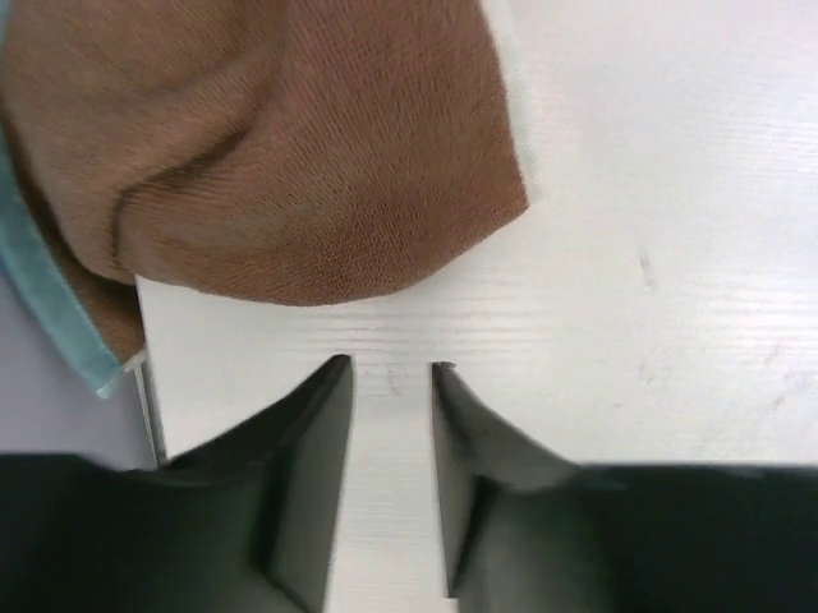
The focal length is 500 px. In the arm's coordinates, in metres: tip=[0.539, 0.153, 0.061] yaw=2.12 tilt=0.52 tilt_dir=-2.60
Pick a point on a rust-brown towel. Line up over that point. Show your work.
Rust-brown towel: at (297, 152)
Spot straight below the gripper: (394, 315)
Offset right in the image ≈ -0.024 m
Offset up in the image ≈ 0.062 m
Image right, in the arm's axes = (cos(yaw), sin(yaw)) = (cos(2.12), sin(2.12)) = (-0.522, 0.853)
Image up, in the arm's axes = (-sin(yaw), cos(yaw)) = (-0.853, -0.522)
Move = offset right × image right + offset up × image up = -0.024 × (-0.522, 0.853) + 0.062 × (-0.853, -0.522) = (-0.040, -0.053) m
New position = tip + move = (0.539, 0.153) + (-0.040, -0.053) = (0.499, 0.100) m
Length of the move = √((-0.040)² + (-0.053)²) = 0.066 m
Lined up to begin with (within 0.02 m)? 0.066 ≥ 0.02, so no
